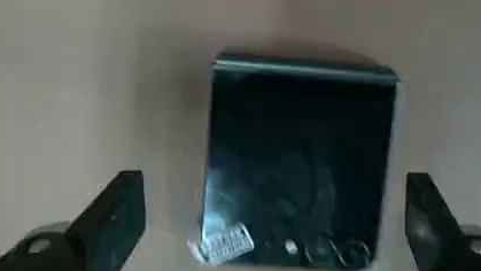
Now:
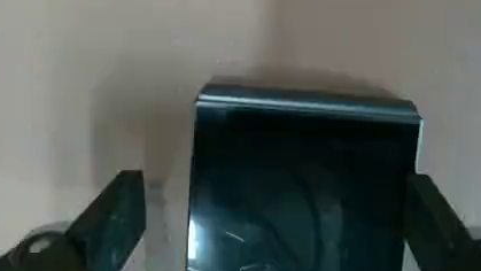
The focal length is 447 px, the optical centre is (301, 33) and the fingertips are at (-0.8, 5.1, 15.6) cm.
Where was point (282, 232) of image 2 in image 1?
[284, 182]
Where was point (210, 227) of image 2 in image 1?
[224, 177]
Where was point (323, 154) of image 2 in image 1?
[320, 109]
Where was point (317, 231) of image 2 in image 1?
[313, 181]
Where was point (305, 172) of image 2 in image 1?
[304, 129]
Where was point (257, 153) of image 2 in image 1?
[268, 108]
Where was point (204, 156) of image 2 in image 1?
[220, 114]
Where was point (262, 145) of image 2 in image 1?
[271, 101]
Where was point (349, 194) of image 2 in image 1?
[339, 148]
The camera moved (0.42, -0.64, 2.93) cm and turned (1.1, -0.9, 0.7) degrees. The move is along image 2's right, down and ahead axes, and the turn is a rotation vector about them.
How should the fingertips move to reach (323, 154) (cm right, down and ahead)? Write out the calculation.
In image 1: (320, 109)
Lens distortion: small
With the camera's turn undone = (320, 109) rotated by (-1.1, 0.9, -0.7) degrees = (328, 118)
Shift in y = 118 − 154 = -36 px
Pixels from centre = 118 − 33 = 85 px
Depth = (focal length × move down − pixels from centre × move ahead) ÷ shift = (447 × (-0.64) − 85 × 2.93) ÷ (-36) = (-286.08 − 249.05) ÷ (-36) = -535.13 ÷ (-36) = 14.9 cm
Right of the camera = (x − centre x) × depth ÷ focal length = (323 − 301) × 14.9 ÷ 447 = 0.7 cm
Down from the camera = (y − centre y) × depth ÷ focal length = (154 − 33) × 14.9 ÷ 447 = 4.0 cm
Offset = (right, down, depth) − fingertips = (0.7, 4.0, 14.9) − (-0.8, 5.1, 15.6) = (1.5, -1.1, -0.7) cm
Would the fingertips close on that exact spot? maybe
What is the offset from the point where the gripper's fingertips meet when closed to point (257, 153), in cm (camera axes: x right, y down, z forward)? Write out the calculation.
In image 1: (268, 108)
Lens distortion: small
With the camera's turn undone = (268, 108) rotated by (-1.1, 0.9, -0.7) degrees = (276, 117)
Shift in y = 117 − 153 = -36 px
Pixels from centre = 117 − 33 = 84 px
Depth = (focal length × move down − pixels from centre × move ahead) ÷ shift = (447 × (-0.64) − 84 × 2.93) ÷ (-36) = (-286.08 − 246.12) ÷ (-36) = -532.2 ÷ (-36) = 14.8 cm
Right of the camera = (x − centre x) × depth ÷ focal length = (257 − 301) × 14.8 ÷ 447 = -1.5 cm
Down from the camera = (y − centre y) × depth ÷ focal length = (153 − 33) × 14.8 ÷ 447 = 4.0 cm
Offset = (right, down, depth) − fingertips = (-1.5, 4.0, 14.8) − (-0.8, 5.1, 15.6) = (-0.7, -1.1, -0.8) cm
Would the fingertips close on that exact spot? maybe
